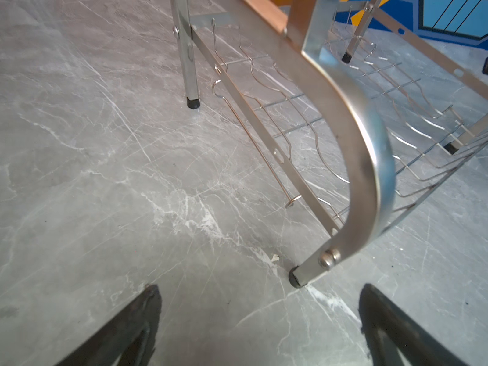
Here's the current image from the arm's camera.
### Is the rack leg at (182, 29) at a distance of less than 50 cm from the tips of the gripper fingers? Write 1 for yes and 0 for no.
1

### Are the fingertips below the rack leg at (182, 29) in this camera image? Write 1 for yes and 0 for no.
1

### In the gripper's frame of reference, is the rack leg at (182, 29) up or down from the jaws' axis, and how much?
up: 12.0 cm

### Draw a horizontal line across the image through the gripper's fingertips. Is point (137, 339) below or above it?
below

